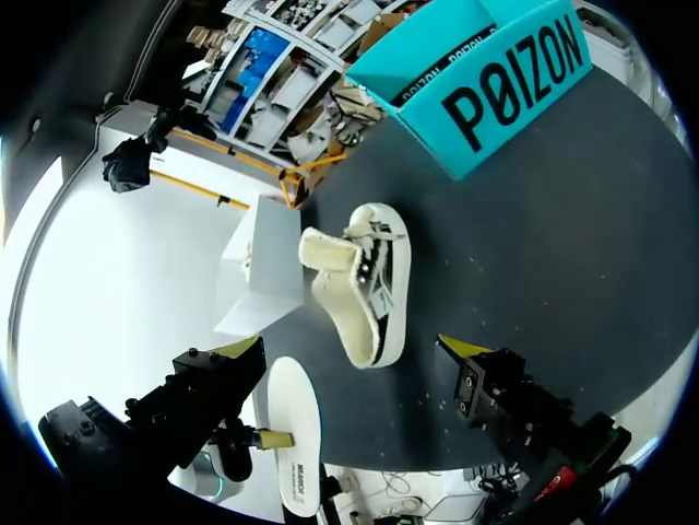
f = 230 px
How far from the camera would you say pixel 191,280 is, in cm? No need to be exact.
Pixel 191,280 lies at roughly 142 centimetres from the camera.
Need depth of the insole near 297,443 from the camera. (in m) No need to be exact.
The z-distance from the camera to the insole near 297,443 is 0.22 metres.
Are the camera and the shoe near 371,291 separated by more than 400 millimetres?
nope
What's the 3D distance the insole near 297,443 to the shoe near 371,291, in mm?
Between the insole near 297,443 and the shoe near 371,291, the distance is 225 millimetres.
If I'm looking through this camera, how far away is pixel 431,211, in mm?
Relative to the camera, pixel 431,211 sits at a depth of 332 millimetres.
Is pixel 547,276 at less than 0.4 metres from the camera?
yep
